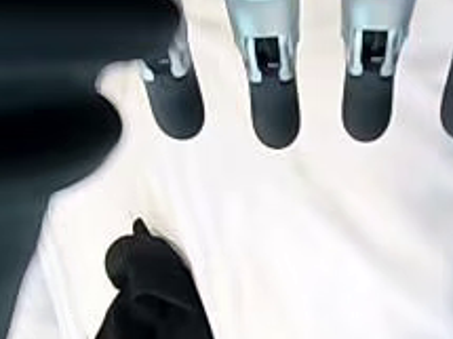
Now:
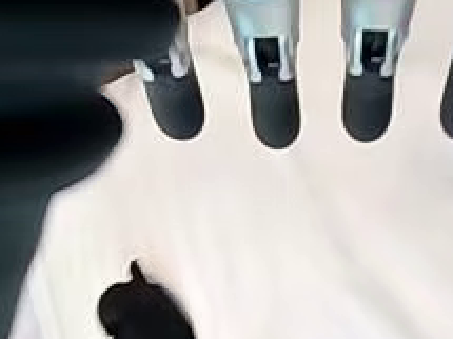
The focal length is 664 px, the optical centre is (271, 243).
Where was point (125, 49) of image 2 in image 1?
on the gripper
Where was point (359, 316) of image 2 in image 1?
[322, 234]
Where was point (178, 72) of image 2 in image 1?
on the gripper
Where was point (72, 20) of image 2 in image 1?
on the gripper
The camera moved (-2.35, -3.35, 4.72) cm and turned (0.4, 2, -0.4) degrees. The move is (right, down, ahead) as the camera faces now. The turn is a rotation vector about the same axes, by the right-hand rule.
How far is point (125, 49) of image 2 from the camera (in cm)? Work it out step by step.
Match in image 1: it moves with the camera, so can't triangulate
Depth by eye ≈ 6.5 cm
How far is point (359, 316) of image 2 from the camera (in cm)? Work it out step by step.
Match in image 1: (322, 234)
Lens distortion: small
Without the rotation = (322, 234) rotated by (-0.4, -2, 0.4) degrees = (299, 239)
Shift in y = 239 - 316 = -77 px
Pixels from centre = 239 - 243 = -4 px
Depth = (focal length * move down - pixels from centre * move ahead) / shift = (664 * (-3.35) - (-4) * 4.72) / (-77) = (-2224.4 - (-18.88)) / (-77) = -2205.52 / (-77) = 28.6 cm
